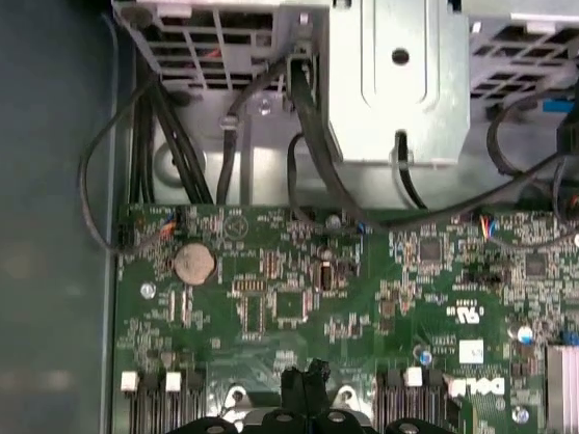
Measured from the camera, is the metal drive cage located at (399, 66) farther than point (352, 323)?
No
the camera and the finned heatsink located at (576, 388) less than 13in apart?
Yes
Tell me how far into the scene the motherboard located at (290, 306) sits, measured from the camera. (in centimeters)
21cm
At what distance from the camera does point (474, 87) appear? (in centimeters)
22cm
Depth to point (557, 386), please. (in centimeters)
21cm
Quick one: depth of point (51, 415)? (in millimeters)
148mm
